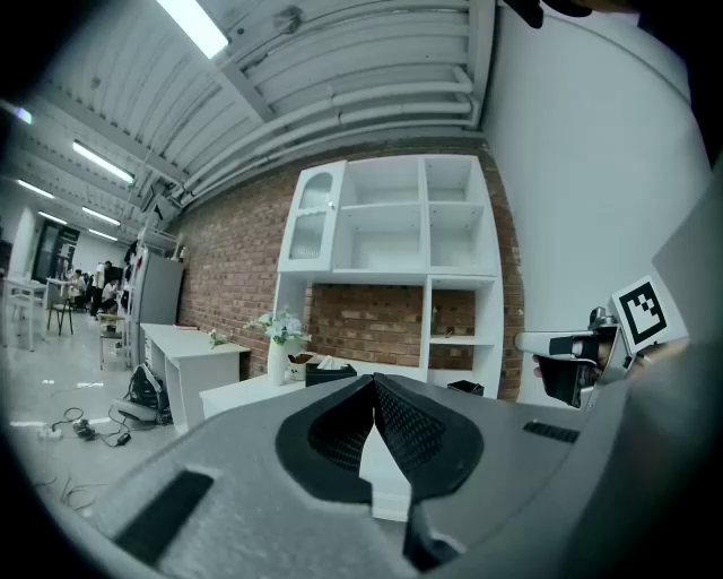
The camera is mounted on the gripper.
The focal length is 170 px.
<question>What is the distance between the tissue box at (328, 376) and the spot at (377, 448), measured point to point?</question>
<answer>30.9 cm</answer>
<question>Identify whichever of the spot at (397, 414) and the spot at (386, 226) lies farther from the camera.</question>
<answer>The spot at (386, 226)</answer>
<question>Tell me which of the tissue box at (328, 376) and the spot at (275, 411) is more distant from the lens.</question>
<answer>The tissue box at (328, 376)</answer>
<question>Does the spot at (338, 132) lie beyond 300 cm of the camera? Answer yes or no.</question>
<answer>No</answer>
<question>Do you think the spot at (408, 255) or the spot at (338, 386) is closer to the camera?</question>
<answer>The spot at (338, 386)</answer>
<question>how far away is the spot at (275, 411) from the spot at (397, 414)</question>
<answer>6.0 cm</answer>
